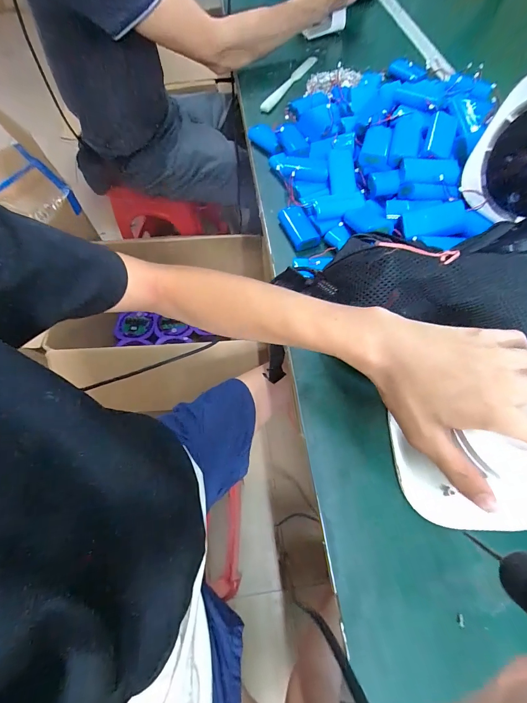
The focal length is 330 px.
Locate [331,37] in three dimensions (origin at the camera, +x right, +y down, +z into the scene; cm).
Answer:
(15.6, -71.5, 74.7)

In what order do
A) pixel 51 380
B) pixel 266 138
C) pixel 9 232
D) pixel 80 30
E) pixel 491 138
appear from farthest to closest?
pixel 80 30 → pixel 266 138 → pixel 491 138 → pixel 51 380 → pixel 9 232

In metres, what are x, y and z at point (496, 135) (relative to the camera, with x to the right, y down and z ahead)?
(0.253, -0.233, 0.355)

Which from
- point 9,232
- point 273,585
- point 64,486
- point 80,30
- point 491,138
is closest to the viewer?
point 9,232

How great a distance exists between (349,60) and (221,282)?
81.5cm

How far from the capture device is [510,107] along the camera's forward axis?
332 millimetres

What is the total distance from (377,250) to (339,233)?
15.8 centimetres

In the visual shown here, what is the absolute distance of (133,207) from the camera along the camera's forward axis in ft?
3.379

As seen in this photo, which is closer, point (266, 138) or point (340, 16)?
point (266, 138)

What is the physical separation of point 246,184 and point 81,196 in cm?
55.9

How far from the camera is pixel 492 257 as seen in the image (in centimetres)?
31.6

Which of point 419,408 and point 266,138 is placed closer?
point 419,408

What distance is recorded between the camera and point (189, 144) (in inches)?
35.32

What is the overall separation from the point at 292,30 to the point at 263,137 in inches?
14.38

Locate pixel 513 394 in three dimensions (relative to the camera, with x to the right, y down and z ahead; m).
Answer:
(0.165, 0.029, 0.217)

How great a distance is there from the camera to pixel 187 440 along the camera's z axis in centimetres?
55.3

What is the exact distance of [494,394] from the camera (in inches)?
8.53

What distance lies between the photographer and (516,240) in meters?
0.316

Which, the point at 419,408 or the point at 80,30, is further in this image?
the point at 80,30

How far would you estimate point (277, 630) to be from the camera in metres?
0.801

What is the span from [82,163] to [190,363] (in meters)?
0.690

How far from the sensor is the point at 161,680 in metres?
0.456

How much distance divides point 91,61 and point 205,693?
1.196m
